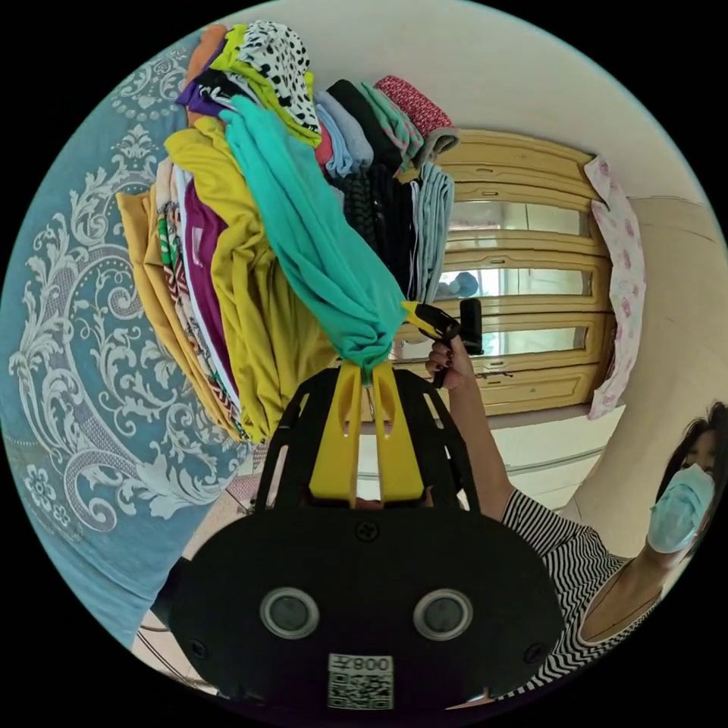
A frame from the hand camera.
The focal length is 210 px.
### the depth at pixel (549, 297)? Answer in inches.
60.1 inches.

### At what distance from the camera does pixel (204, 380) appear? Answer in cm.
36.9 centimetres.

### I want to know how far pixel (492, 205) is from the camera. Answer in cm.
130.5 centimetres.

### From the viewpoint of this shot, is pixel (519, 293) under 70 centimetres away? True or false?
False.

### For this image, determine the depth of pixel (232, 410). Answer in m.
0.409 metres.

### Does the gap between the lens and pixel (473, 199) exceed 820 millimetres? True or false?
True.

